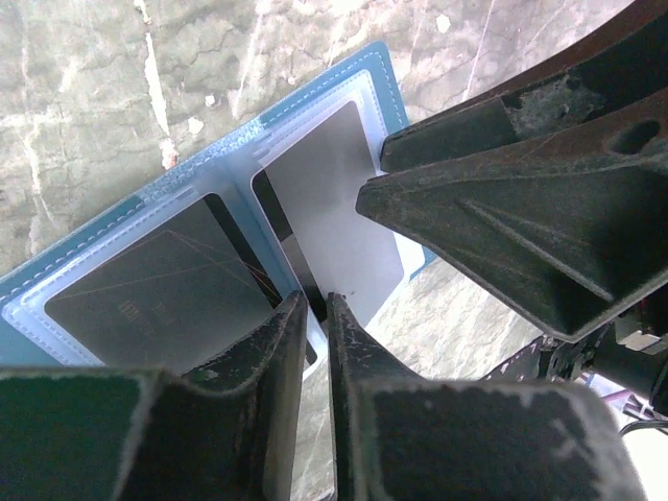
Is the spot at pixel [143, 27] or is the spot at pixel [449, 278] the farther one from the camera? Farther: the spot at pixel [449, 278]
What is the true 3D distance from the spot at pixel [230, 99] to the spot at pixel [449, 278]? (Unit: millimetres) Roughly is fine. ~154 mm
How far is the spot at pixel [293, 219] located from the spot at pixel [135, 325]? (Unit: millimetres) Roughly is fine. It comes to 62 mm.
What's the distance to the spot at pixel [230, 99] from the camera position? (Unit: millimetres) Roughly is fine. The spot at pixel [230, 99] sits about 124 mm away.
Which is further into the scene, the spot at pixel [293, 219] or the spot at pixel [645, 45]? The spot at pixel [293, 219], I'd say.
In three-dimensional space, how far apart are the spot at pixel [471, 136] and the spot at pixel [645, 45]? (Unit: millimetres) Roughly is fine. It's about 49 mm.
